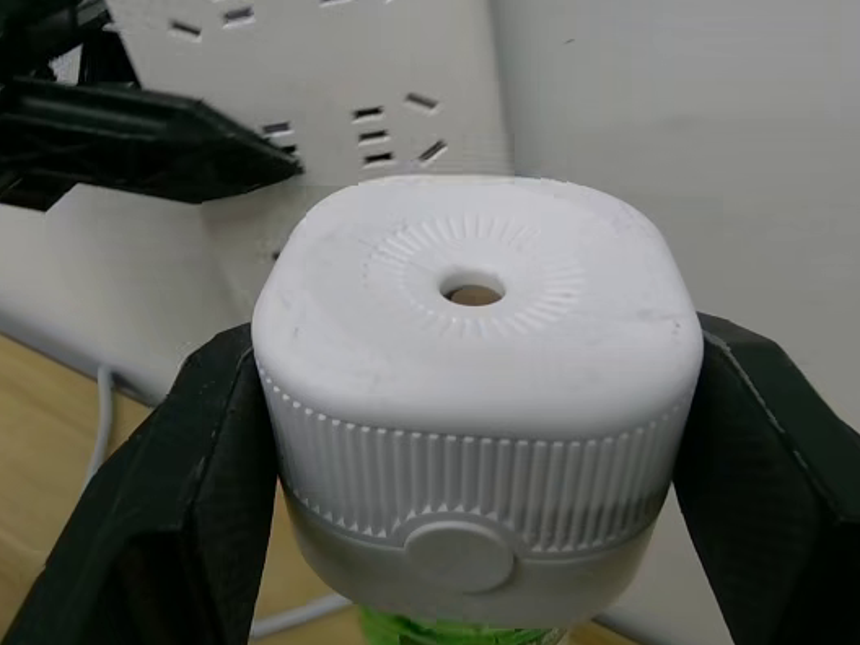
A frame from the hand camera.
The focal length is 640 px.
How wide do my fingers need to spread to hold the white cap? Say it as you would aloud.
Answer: two inches
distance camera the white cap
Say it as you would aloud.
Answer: three inches
